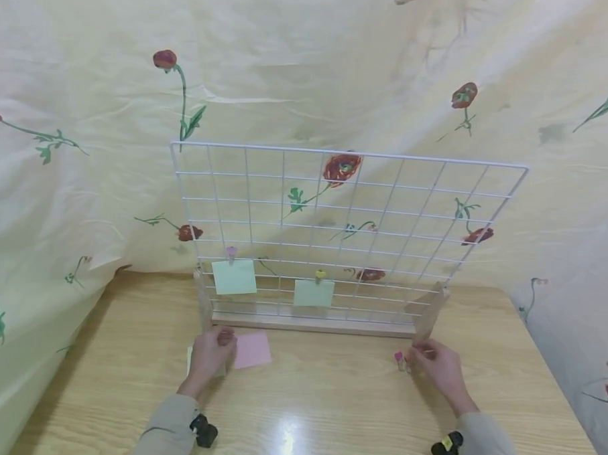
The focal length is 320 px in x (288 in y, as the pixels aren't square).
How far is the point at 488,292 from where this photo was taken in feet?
2.654

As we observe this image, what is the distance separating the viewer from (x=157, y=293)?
29.85 inches

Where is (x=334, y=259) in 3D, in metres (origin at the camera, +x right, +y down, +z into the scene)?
(0.072, 0.084, 0.761)

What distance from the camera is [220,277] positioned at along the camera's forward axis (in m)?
0.585

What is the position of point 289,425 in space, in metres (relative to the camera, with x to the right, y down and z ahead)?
(-0.027, 0.391, 0.569)

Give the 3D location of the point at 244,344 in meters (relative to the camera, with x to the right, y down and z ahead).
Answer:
(-0.129, 0.279, 0.678)

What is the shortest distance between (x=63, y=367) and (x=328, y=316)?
21.83 inches

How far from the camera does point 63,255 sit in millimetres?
530

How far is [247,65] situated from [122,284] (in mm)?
664

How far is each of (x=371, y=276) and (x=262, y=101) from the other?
53.0cm

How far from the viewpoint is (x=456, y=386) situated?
53.3cm

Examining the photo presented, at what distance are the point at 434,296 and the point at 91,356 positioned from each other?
70.0 centimetres

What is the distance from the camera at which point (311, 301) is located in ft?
2.099

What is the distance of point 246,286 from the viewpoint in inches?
23.35

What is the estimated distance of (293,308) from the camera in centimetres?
71.6

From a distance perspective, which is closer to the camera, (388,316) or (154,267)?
(388,316)

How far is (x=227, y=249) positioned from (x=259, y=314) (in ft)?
0.735

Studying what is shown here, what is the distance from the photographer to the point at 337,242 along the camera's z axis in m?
0.669

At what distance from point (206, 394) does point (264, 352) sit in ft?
0.456
